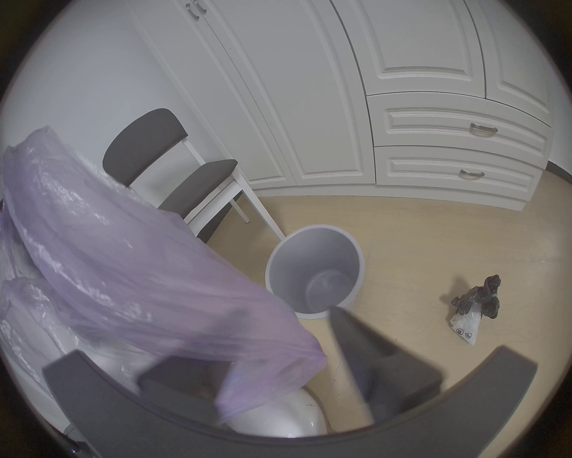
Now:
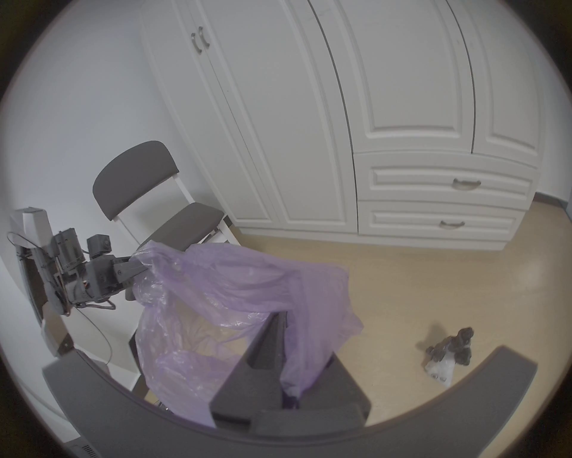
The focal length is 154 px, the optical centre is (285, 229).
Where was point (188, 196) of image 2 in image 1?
[199, 159]
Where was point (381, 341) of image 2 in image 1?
[404, 292]
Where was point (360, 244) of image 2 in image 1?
[378, 197]
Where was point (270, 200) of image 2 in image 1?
[283, 155]
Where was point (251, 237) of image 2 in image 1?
[265, 199]
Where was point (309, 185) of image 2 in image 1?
[322, 133]
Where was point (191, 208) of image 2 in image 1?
[202, 168]
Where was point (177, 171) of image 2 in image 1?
[186, 134]
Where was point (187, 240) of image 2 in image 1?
[200, 189]
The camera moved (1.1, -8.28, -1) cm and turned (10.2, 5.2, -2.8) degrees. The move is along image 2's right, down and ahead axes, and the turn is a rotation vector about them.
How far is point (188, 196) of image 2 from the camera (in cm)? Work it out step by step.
In image 1: (199, 159)
Lens distortion: too large to triangulate
Estimated depth: about 65.8 cm
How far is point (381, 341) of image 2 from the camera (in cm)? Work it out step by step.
In image 1: (404, 292)
Lens distortion: too large to triangulate
Estimated depth: about 38.9 cm
